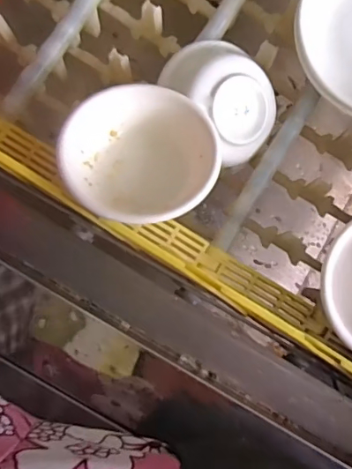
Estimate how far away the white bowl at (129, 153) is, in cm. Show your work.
Endpoints: (56, 155), (222, 155)
True size ≈ 12.7 cm
Size in the image = 222 − 56 = 166 px
Focal length ≈ 490 px
Distance from the camera = focal length × true size ÷ size in the image = 490 × 12.7 ÷ 166 = 37.5 cm
